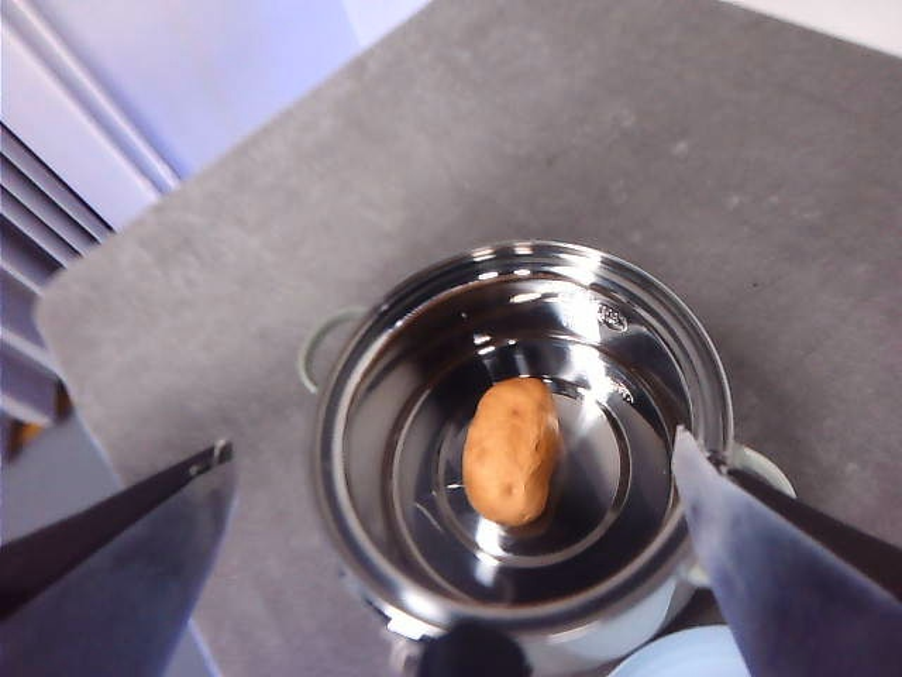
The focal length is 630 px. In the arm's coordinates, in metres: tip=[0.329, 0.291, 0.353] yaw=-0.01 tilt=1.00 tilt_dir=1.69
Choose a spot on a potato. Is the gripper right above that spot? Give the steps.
Potato: pixel (512, 444)
Spot straight below the gripper: (543, 642)
Offset right in the image ≈ -0.011 m
Offset up in the image ≈ 0.109 m
Image right, in the arm's axes = (cos(yaw), sin(yaw)) = (cos(-0.01), sin(-0.01)) = (1.000, -0.010)
Image up, in the arm's axes = (-sin(yaw), cos(yaw)) = (0.010, 1.000)
Move = offset right * image right + offset up * image up = -0.011 * (1.000, -0.010) + 0.109 * (0.010, 1.000) = (-0.010, 0.109) m
Goal = tip + move = (0.329, 0.291) + (-0.010, 0.109) = (0.319, 0.400) m
Length of the move = sqrt((-0.010)^2 + 0.109^2) = 0.109 m
Lined up (within 0.02 m)? 0.109 >= 0.02, so no
